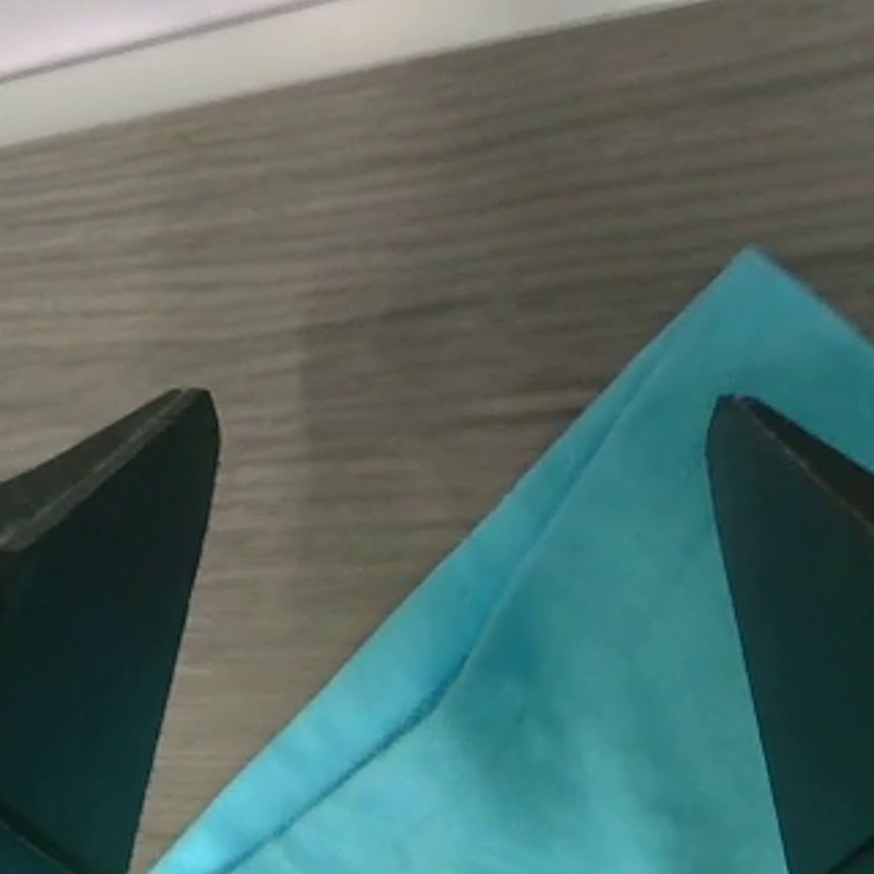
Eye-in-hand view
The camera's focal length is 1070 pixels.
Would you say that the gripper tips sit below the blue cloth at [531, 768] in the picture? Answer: no
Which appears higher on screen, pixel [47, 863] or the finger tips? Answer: the finger tips
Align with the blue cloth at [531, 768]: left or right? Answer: right
